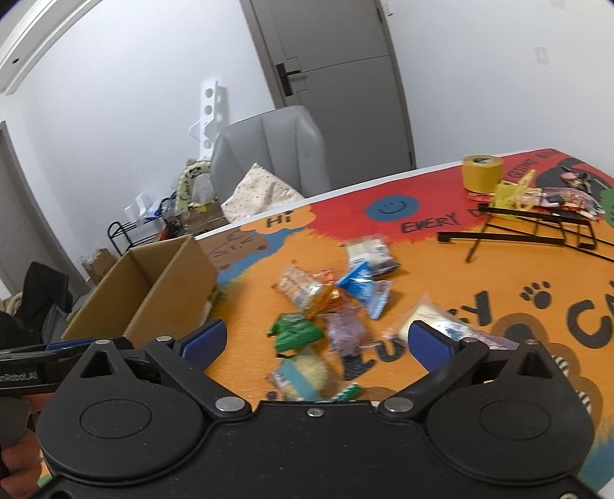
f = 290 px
more distant: the spot at pixel 548,193 or the spot at pixel 88,255:
the spot at pixel 88,255
nearest to cam (the spot at pixel 109,351|the spot at pixel 121,142):
the spot at pixel 109,351
distant one of the spot at pixel 163,366, the spot at pixel 549,288:
the spot at pixel 549,288
distance camera to the spot at pixel 238,81:
63.3 in
estimated 3D distance, the spot at pixel 121,142 to the spot at pixel 549,288:
96.2 in
the spot at pixel 548,193 to the spot at pixel 109,351 straight line:
21.7 in
range the spot at pixel 238,81 to the spot at pixel 163,366:
78.4 in
